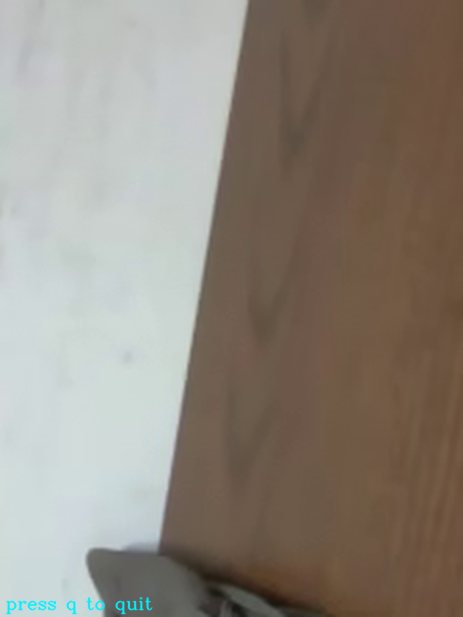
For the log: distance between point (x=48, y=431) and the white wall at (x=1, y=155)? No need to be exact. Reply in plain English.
They're about 17 cm apart.
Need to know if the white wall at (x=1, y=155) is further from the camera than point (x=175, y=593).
Yes
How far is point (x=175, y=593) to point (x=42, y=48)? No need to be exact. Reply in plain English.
Somewhere around 35 cm.
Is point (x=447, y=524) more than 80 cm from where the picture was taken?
No
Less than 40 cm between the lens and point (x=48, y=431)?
No
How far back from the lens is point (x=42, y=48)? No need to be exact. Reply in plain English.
The depth is 59 cm.
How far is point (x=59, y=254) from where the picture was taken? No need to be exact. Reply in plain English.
Maybe 59 cm.
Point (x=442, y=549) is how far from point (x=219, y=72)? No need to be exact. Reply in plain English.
Approximately 40 cm.
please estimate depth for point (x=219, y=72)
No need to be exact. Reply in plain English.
Somewhere near 64 cm.
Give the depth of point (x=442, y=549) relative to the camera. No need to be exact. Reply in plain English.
It's about 36 cm away.
